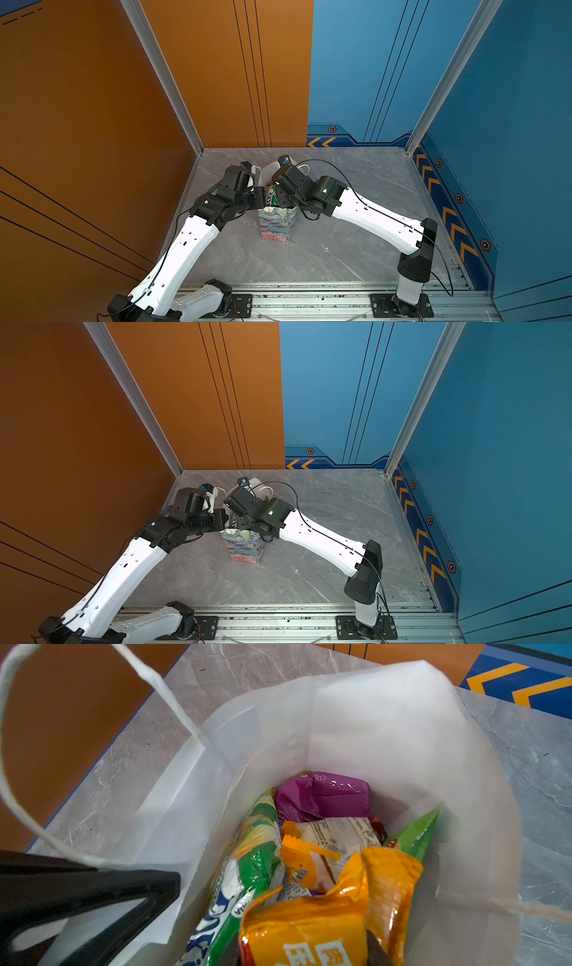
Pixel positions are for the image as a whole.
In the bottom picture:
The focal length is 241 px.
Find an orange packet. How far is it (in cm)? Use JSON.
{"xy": [303, 951], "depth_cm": 7.3}
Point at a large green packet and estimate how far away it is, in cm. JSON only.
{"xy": [251, 858], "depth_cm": 12.4}
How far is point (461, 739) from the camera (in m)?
0.127
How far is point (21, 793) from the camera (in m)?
0.391
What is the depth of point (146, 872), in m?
0.115
